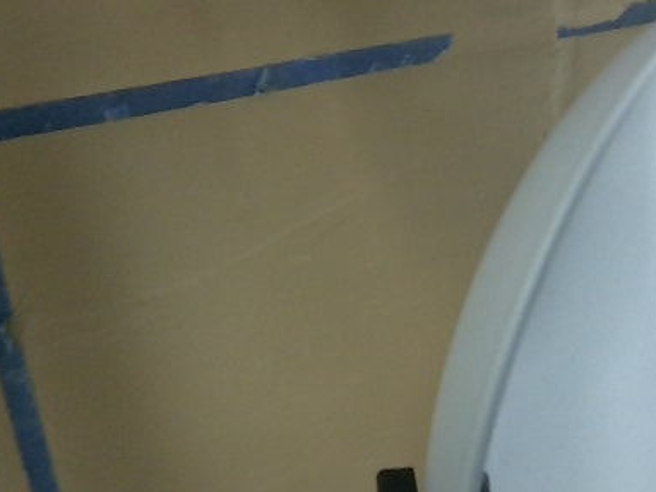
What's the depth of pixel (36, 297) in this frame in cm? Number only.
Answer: 28.8
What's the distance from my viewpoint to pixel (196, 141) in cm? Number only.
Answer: 29.1
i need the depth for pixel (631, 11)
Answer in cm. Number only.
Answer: 34.1
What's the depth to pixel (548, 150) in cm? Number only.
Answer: 14.1
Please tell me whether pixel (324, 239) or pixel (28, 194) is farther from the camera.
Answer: pixel (324, 239)
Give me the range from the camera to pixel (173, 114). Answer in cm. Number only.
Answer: 28.5
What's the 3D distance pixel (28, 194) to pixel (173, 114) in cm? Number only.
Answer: 5.6
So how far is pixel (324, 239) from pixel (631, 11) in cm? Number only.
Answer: 16.8
